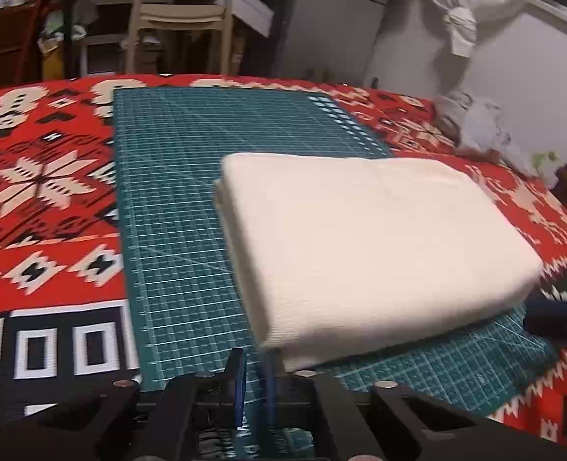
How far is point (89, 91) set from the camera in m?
0.385

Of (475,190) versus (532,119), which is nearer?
(475,190)

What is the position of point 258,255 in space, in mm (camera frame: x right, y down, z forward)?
(-12, 12, 181)

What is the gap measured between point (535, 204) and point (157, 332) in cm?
50.8

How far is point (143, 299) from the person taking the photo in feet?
0.622

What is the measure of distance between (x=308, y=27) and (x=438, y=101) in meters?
1.222

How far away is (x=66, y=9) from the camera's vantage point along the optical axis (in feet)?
3.572

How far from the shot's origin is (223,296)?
20.6 cm

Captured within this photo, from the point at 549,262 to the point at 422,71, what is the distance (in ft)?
4.987

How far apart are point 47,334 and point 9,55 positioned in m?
1.659

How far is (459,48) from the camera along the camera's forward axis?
124.9cm

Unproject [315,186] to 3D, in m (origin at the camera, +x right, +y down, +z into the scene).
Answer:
(0.020, -0.027, 0.225)

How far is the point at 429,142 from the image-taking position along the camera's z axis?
1.593 feet

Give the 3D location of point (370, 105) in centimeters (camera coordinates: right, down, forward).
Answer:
(13.5, -19.5, 53.7)

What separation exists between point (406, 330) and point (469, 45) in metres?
1.506

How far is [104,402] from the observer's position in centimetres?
7.8

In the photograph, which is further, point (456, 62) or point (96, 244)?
point (456, 62)

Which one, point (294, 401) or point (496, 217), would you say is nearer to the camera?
point (294, 401)

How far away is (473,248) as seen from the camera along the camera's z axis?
22.1 centimetres

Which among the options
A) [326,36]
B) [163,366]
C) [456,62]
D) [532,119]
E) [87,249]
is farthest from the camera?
[326,36]

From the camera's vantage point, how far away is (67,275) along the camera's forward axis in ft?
0.622

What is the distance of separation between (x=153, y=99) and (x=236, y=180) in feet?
0.778

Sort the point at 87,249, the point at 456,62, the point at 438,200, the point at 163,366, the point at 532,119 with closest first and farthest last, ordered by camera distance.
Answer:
the point at 163,366 → the point at 87,249 → the point at 438,200 → the point at 532,119 → the point at 456,62
